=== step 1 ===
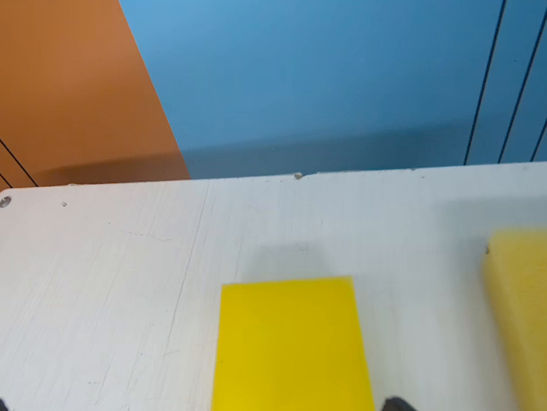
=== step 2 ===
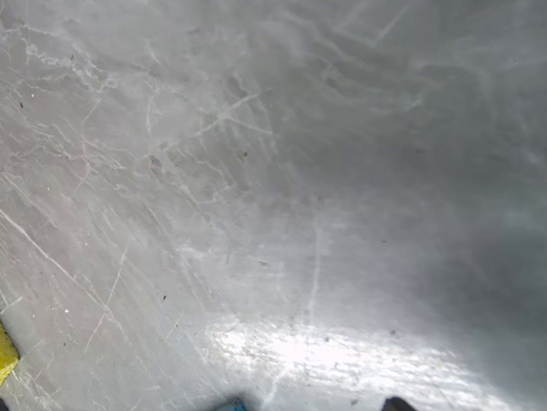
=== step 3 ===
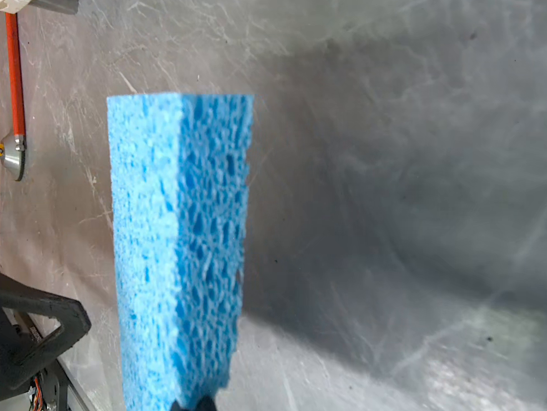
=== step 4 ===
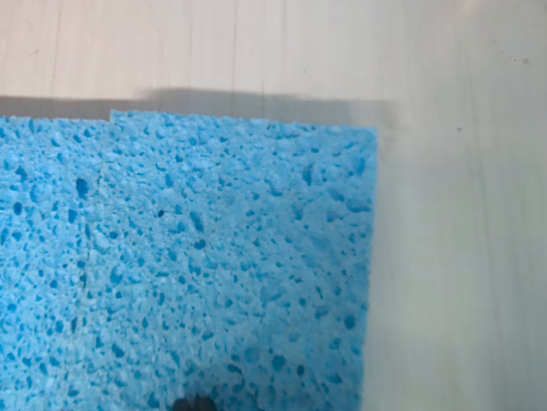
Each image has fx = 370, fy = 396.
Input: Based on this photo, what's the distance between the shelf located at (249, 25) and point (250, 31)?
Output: 2 mm.
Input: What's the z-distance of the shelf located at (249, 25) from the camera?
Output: 134 mm.
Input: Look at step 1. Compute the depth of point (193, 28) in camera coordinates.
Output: 343 mm.
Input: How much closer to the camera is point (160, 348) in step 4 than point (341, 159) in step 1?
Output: 381 mm.
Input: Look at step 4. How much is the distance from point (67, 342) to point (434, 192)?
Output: 117 mm.
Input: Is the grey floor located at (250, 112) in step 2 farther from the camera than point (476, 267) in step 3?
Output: Yes.
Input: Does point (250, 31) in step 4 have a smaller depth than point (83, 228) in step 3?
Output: Yes.
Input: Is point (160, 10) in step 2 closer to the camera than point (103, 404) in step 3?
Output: Yes.
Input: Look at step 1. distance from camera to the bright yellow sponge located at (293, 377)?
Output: 177 mm.
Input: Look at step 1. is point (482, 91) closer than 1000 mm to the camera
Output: Yes.
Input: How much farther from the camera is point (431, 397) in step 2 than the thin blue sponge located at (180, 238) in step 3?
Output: 62 mm.
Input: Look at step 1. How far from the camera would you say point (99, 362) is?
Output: 218 mm.
